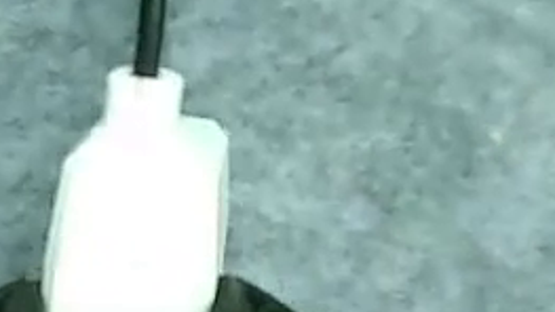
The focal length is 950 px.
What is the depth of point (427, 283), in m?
0.144
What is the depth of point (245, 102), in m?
0.134
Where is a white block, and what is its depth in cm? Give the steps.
Location: (127, 241)
Opposite edges: (42, 282), (210, 304)
Apparent size = √((210 - 42)² + (304 - 282)²) = 169 px
True size ≈ 2.2 cm
Depth = focal length × true size / apparent size = 950 × 2.2 / 169 = 12.4 cm
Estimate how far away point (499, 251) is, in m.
0.142
